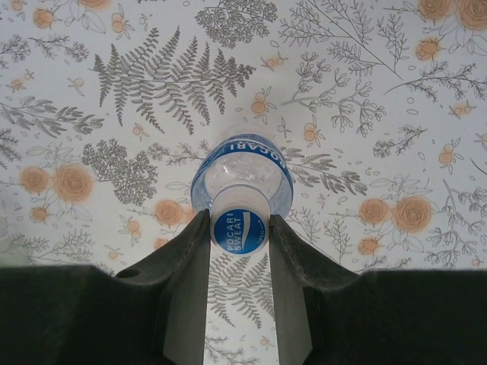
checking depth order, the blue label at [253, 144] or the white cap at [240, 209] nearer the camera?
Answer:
the white cap
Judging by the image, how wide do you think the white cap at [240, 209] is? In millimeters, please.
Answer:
27 mm
